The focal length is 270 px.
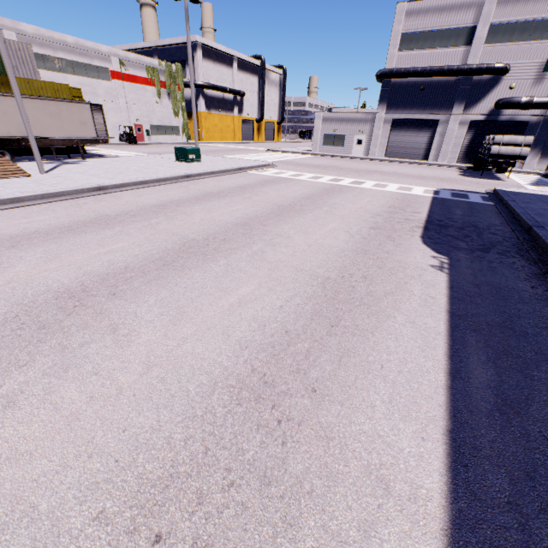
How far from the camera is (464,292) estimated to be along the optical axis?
17.8ft

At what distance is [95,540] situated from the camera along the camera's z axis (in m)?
1.96

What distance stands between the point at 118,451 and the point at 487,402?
12.9ft

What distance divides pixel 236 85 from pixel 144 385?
2621 inches

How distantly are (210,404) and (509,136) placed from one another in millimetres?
27919

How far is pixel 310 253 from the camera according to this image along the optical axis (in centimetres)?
683

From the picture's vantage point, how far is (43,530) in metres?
1.99

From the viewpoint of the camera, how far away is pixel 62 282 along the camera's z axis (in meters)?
5.06

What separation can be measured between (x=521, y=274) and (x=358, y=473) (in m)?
6.49

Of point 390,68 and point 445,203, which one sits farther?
point 390,68

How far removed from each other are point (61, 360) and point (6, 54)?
50.3 feet

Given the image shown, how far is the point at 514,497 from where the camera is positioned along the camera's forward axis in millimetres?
2318

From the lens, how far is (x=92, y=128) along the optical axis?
72.9ft

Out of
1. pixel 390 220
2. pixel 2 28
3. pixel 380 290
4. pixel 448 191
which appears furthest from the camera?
pixel 2 28

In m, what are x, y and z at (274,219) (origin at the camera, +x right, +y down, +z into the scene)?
(0.01, -1.84, 9.27)

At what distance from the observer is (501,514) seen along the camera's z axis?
221 centimetres

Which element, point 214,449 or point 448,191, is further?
point 448,191

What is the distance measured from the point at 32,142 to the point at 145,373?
15.4 m

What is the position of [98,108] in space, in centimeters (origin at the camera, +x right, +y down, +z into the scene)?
(-2310, -2175, 3597)

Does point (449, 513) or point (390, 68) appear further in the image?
point (390, 68)

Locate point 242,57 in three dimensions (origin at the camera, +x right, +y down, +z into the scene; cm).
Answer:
(-627, -4337, 5497)

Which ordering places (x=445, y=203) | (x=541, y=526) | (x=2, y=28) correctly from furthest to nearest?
(x=2, y=28)
(x=445, y=203)
(x=541, y=526)

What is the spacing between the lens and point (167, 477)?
91.8 inches
